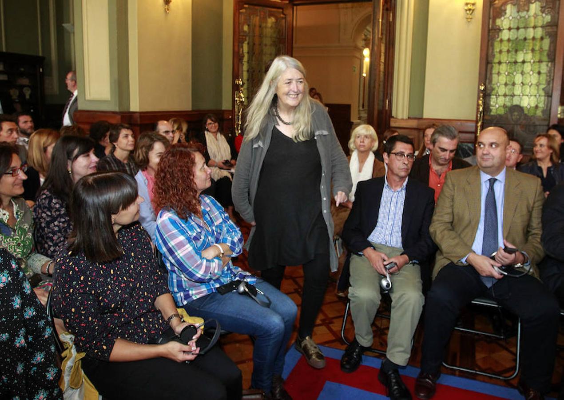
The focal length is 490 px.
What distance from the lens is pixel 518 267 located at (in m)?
2.65

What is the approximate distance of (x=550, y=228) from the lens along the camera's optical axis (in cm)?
262

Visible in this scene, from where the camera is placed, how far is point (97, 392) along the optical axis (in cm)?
175

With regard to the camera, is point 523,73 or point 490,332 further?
point 523,73

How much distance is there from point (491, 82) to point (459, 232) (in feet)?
14.5

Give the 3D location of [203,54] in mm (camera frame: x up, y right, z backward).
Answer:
(2371, -1289, -8070)

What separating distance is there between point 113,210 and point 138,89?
16.4ft

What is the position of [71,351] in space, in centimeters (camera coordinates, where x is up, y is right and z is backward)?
(-52, -73, -170)

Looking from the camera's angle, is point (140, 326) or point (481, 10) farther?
point (481, 10)

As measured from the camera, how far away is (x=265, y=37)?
8312mm

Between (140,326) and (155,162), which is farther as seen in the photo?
(155,162)

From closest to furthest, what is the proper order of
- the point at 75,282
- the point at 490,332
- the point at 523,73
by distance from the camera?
the point at 75,282
the point at 490,332
the point at 523,73

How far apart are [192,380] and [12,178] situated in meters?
1.37

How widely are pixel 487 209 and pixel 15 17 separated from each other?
34.7ft

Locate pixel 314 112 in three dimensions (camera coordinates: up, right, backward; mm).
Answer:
(469, 175, -2652)

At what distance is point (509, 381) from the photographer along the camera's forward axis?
268 centimetres

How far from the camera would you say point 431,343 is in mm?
2555

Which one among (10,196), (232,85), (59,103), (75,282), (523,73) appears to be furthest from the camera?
(59,103)

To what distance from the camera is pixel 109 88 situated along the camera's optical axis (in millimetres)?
6352

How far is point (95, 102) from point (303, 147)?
4782 mm

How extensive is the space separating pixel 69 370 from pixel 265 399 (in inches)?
38.8

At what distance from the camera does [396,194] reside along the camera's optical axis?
9.79 feet

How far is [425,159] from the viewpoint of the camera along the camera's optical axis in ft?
12.1
